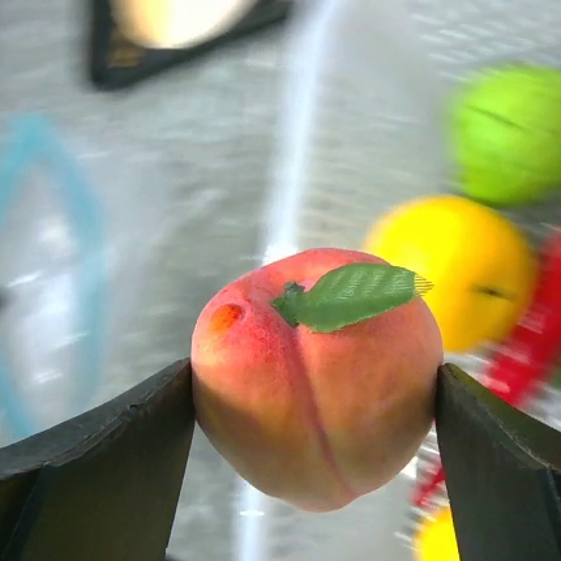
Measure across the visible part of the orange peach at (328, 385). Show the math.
Actual span ≈ 6.7 cm
Edge pixels: (230, 283), (405, 464)
Apparent span = sqrt((405 - 230)^2 + (464 - 283)^2) = 252 px
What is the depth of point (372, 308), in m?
0.12
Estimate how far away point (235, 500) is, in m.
0.40
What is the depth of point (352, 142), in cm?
26.9
